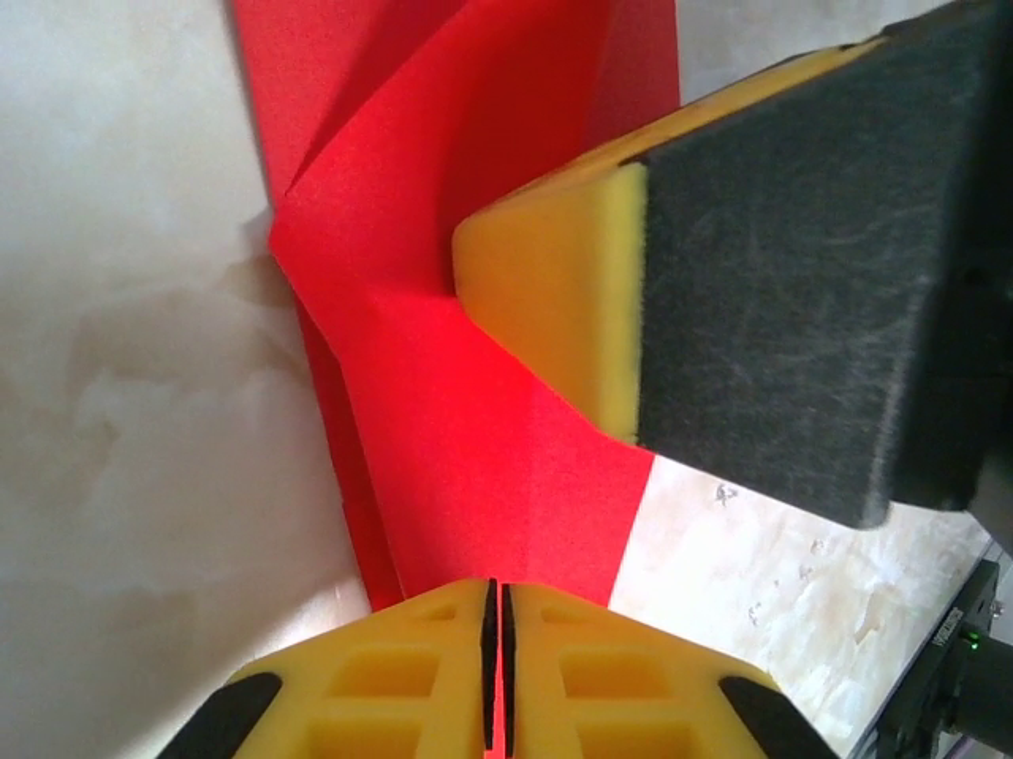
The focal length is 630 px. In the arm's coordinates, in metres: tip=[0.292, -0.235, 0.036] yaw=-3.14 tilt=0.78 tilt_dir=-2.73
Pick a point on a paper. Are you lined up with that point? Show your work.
Paper: at (477, 429)
Going straight down, the gripper lands at: (417, 562)
Offset right in the image ≈ 0.013 m
Offset up in the image ≈ 0.023 m
Image right, in the arm's axes = (cos(yaw), sin(yaw)) = (cos(-3.14), sin(-3.14)) = (-1.000, -0.002)
Image up, in the arm's axes = (-sin(yaw), cos(yaw)) = (0.002, -1.000)
Move = offset right × image right + offset up × image up = 0.013 × (-1.000, -0.002) + 0.023 × (0.002, -1.000) = (-0.013, -0.023) m
New position = tip + move = (0.292, -0.235) + (-0.013, -0.023) = (0.279, -0.258) m
Distance to move = √((-0.013)² + (-0.023)²) = 0.026 m
Lined up (within 0.02 m)? 0.026 ≥ 0.02, so no
